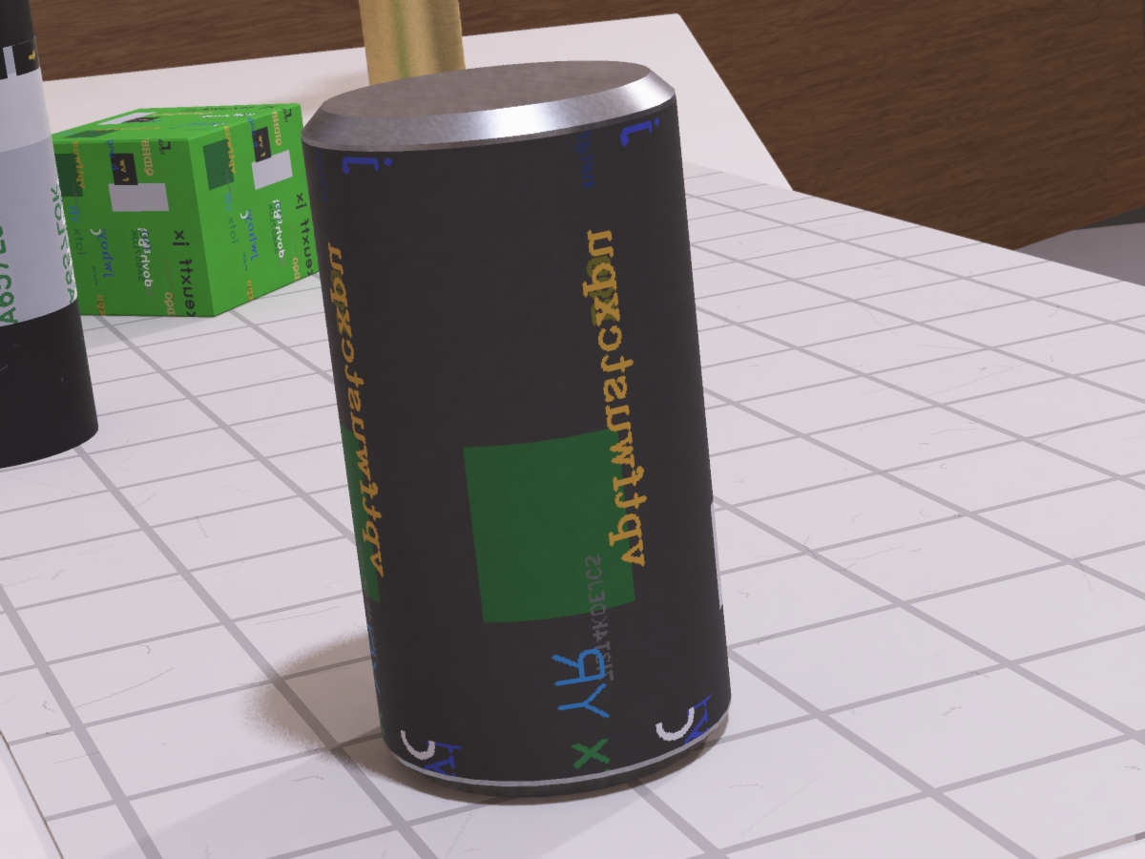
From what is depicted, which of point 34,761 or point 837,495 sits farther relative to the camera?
point 837,495

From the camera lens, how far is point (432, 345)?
400 mm

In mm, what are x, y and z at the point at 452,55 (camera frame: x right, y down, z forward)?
(-51, -161, 1029)

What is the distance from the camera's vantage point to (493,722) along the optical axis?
1.369 ft

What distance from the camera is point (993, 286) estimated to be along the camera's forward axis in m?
0.760

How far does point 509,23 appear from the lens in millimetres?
4085

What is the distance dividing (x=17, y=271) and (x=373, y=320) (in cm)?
28.8

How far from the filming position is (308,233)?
0.887 m

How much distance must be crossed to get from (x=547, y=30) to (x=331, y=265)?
3.999ft

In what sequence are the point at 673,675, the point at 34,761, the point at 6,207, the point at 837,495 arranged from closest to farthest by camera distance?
the point at 673,675 < the point at 34,761 < the point at 837,495 < the point at 6,207

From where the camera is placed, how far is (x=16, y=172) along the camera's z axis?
0.662 m

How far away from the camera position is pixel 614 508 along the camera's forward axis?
1.342 ft

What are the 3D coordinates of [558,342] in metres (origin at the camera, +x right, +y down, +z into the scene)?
(-0.002, -0.015, 0.398)

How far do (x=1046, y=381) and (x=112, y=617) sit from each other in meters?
0.262

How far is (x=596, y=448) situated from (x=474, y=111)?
0.060 m

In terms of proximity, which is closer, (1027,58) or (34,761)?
(34,761)

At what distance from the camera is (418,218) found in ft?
1.292
